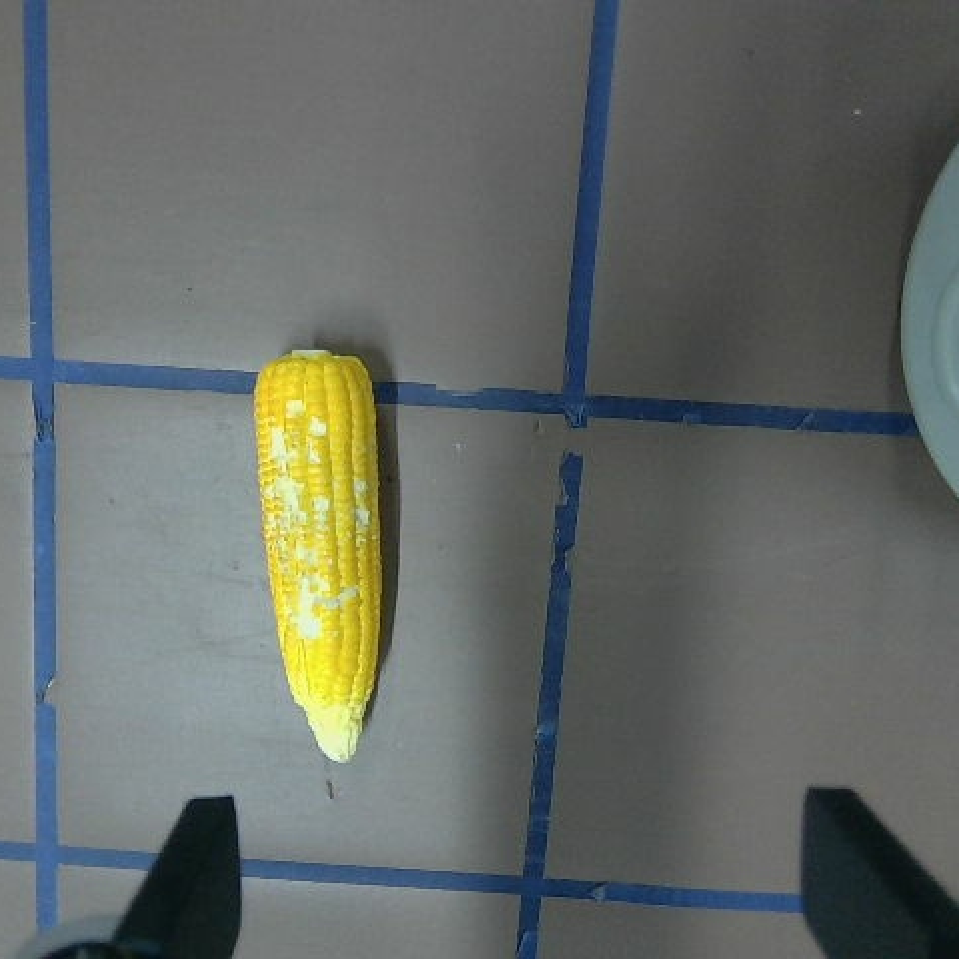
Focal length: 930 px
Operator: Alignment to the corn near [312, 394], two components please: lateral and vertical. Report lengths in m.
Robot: 0.065 to the left; 0.069 up
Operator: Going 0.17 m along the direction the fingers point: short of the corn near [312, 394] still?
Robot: yes
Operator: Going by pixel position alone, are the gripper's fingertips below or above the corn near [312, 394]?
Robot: below
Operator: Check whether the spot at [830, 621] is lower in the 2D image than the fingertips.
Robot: no
